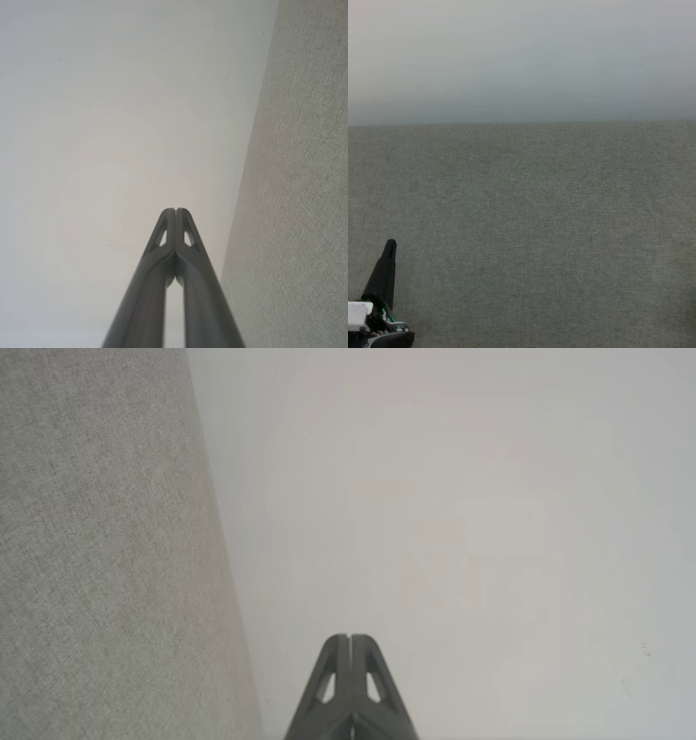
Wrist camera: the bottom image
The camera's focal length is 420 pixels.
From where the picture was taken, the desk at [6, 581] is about 16 cm away.
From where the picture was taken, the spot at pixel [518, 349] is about 46 cm away.
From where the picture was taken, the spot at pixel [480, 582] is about 60 cm away.
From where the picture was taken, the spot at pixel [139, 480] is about 26 cm away.
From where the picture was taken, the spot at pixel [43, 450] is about 18 cm away.
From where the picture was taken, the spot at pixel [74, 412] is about 20 cm away.
